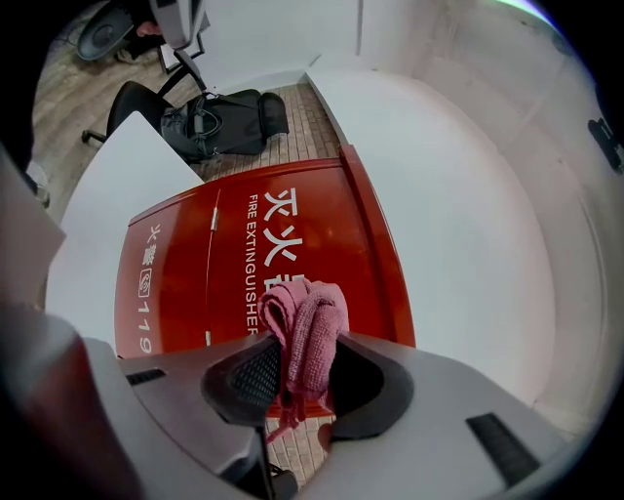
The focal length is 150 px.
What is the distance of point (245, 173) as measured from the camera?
8.24 inches

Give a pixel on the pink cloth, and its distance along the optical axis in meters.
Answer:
(307,318), 0.082 meters

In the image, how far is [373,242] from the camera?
0.475 ft

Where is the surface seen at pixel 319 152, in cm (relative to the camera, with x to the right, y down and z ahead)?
(7.6, -64.0, 79.5)

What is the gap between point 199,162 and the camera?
89.4 cm

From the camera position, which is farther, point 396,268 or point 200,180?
point 200,180

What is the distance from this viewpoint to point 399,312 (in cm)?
12.0

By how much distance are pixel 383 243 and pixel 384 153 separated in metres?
0.717

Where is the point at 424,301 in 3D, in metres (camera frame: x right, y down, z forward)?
(0.394, 0.148, 0.406)

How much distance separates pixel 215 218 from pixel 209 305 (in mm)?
118

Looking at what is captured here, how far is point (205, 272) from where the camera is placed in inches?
6.39

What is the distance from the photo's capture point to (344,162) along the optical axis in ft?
0.620

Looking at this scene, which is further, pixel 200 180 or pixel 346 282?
pixel 200 180

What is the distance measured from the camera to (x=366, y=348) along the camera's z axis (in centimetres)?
6.6

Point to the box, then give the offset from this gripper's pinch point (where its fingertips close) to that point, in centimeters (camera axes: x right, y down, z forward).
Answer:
[293, 230], offset (-0.8, -8.2, 5.8)

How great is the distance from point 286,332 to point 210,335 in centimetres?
12.0

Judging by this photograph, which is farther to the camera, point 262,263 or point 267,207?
point 267,207

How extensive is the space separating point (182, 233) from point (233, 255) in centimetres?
11.0

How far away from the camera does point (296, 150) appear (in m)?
0.816
